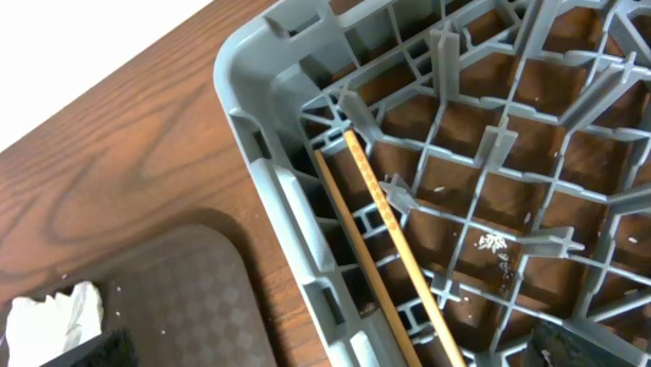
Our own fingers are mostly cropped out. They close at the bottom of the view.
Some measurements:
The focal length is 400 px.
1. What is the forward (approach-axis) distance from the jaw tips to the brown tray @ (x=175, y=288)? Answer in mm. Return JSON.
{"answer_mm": 193}
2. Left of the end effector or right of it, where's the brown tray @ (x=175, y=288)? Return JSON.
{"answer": "left"}
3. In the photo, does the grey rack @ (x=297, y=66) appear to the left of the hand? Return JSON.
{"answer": true}
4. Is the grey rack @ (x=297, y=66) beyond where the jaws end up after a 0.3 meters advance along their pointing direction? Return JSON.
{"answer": false}
